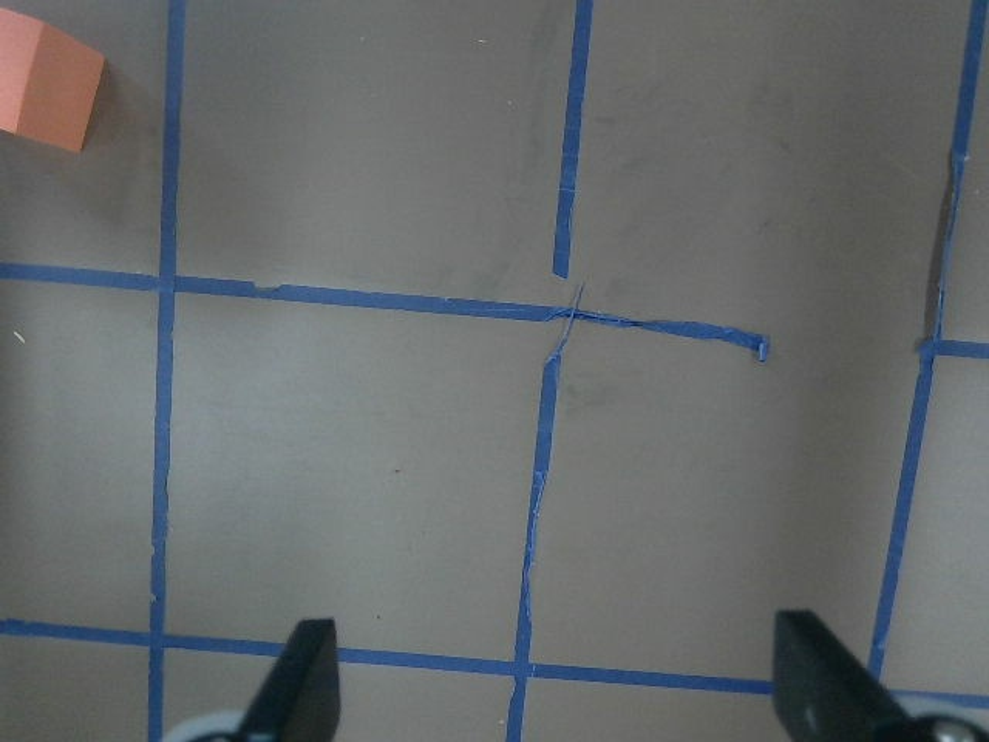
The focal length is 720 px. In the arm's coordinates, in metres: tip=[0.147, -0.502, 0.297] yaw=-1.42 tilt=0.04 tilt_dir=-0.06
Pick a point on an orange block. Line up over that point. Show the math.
Orange block: pixel (50, 73)
Where the gripper would land: (517, 432)
Offset right in the picture ≈ -0.253 m
Offset up in the picture ≈ 0.211 m
Picture right, in the arm's axes = (cos(yaw), sin(yaw)) = (cos(-1.42), sin(-1.42)) = (0.150, -0.989)
Picture up, in the arm's axes = (-sin(yaw), cos(yaw)) = (0.989, 0.150)
Move = offset right × picture right + offset up × picture up = -0.253 × (0.150, -0.989) + 0.211 × (0.989, 0.150) = (0.171, 0.282) m
Goal = tip + move = (0.147, -0.502) + (0.171, 0.282) = (0.318, -0.220) m
Length of the move = √(0.171² + 0.282²) = 0.330 m
Lined up before moving (within 0.02 m)? 0.330 ≥ 0.02, so no
